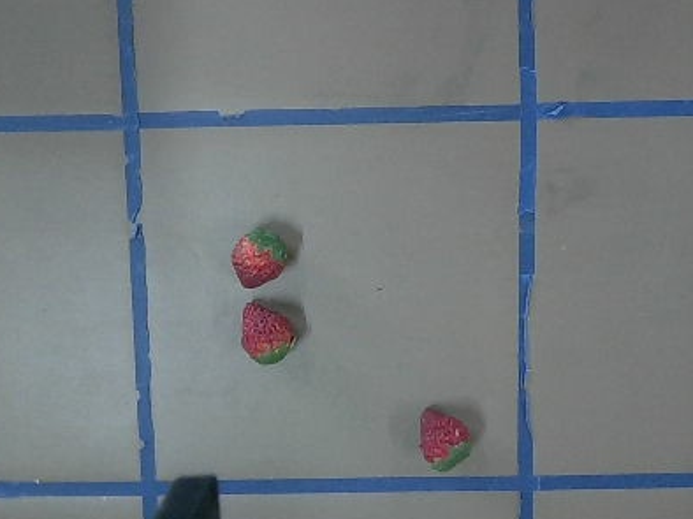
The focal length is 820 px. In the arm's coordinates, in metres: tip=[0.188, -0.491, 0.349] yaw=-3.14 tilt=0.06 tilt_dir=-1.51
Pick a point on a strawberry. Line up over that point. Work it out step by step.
Strawberry: at (444, 435)
Going straight down, the gripper lands at: (429, 261)
Offset right in the picture: about 0.007 m
Offset up in the picture: about -0.105 m
Picture right, in the arm's axes = (cos(yaw), sin(yaw)) = (cos(-3.14), sin(-3.14)) = (-1.000, -0.002)
Picture up, in the arm's axes = (-sin(yaw), cos(yaw)) = (0.002, -1.000)
Move = offset right * picture right + offset up * picture up = 0.007 * (-1.000, -0.002) + (-0.105) * (0.002, -1.000) = (-0.007, 0.105) m
Target = tip + move = (0.188, -0.491) + (-0.007, 0.105) = (0.181, -0.386) m
Distance to move = sqrt((-0.007)^2 + 0.105^2) = 0.105 m
Already lined up (within 0.02 m)? 0.105 >= 0.02, so no
